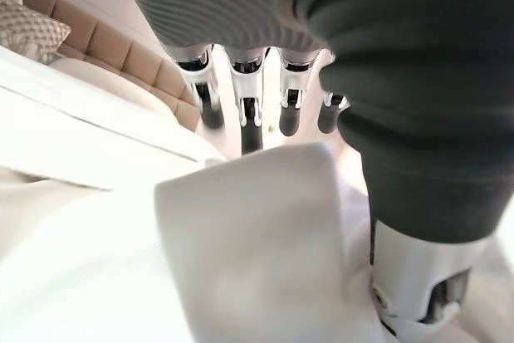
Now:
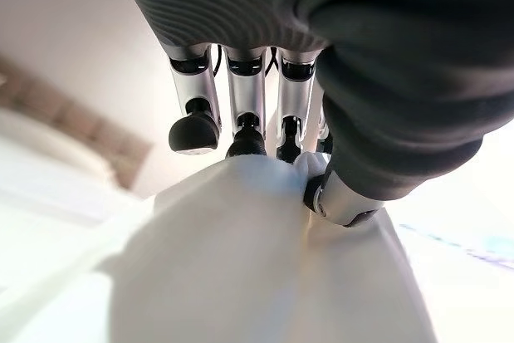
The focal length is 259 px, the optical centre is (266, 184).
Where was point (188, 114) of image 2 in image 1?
moved
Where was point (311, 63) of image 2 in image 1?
on the gripper
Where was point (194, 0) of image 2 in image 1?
on the gripper
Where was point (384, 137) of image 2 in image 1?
on the gripper
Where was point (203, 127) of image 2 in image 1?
moved
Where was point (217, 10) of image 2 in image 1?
on the gripper
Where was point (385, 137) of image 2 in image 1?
on the gripper
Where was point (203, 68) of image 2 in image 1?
on the gripper
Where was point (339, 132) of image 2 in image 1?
on the gripper
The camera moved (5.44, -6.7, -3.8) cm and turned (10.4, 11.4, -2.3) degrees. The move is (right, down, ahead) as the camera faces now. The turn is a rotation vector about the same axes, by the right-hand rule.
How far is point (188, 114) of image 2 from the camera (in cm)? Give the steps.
In image 1: it moved, so can't triangulate
Depth ≈ 13.6 cm
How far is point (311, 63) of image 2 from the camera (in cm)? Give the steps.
In image 1: it moves with the camera, so can't triangulate
Depth ≈ 12.8 cm
